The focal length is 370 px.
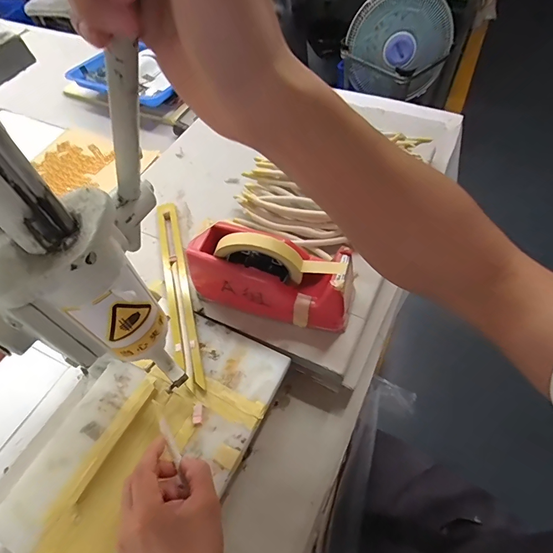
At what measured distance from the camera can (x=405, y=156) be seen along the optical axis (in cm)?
24.0

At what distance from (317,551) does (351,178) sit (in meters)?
0.544

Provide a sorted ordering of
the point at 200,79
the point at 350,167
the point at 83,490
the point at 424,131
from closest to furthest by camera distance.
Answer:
the point at 200,79
the point at 350,167
the point at 83,490
the point at 424,131

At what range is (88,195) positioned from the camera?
235 millimetres

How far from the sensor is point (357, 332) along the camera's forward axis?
1.523 feet

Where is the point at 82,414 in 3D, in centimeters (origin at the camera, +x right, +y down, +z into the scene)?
(-22.4, 16.0, 42.6)

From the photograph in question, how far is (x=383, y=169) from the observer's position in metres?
0.222

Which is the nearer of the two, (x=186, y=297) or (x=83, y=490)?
(x=83, y=490)

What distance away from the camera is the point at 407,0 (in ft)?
4.592

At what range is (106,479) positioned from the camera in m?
0.385

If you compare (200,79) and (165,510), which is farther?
(165,510)

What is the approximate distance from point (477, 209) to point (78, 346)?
307 millimetres

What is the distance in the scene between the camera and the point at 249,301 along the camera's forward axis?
0.453 metres

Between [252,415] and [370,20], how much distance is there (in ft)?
5.132

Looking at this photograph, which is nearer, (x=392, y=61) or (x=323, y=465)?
(x=323, y=465)

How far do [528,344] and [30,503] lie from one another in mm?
487

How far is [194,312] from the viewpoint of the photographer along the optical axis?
0.490 meters

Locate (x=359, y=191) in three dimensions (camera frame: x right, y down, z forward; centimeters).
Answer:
(5.3, -5.4, 23.4)

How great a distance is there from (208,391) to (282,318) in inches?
4.93

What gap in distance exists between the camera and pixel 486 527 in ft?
1.531

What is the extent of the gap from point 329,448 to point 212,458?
145mm

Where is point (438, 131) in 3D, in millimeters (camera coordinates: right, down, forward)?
(308, -276, 699)

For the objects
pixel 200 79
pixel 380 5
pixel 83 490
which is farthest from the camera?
pixel 380 5
